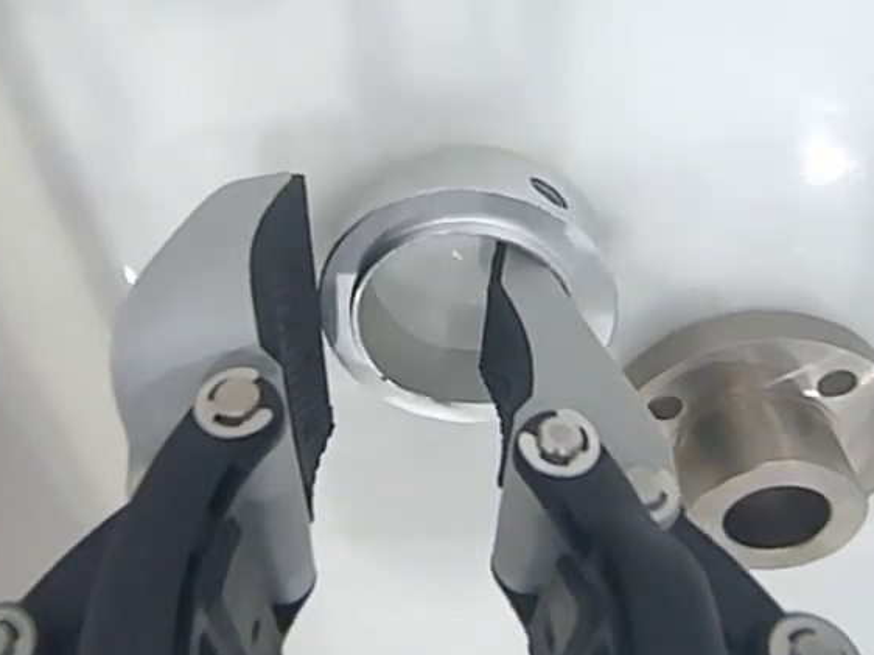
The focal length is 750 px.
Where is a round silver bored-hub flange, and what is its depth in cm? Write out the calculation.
Pixel: (781, 416)
Endpoints: (734, 314), (837, 548)
Size in the image = sqrt((837 - 734)**2 + (548 - 314)**2) = 256 px
Physical size ~ 4.6 cm
Distance = focal length * physical size / size in the image = 750 * 4.6 / 256 = 13.5 cm
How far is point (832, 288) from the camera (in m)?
0.129
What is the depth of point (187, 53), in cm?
11.7
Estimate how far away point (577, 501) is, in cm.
8.0
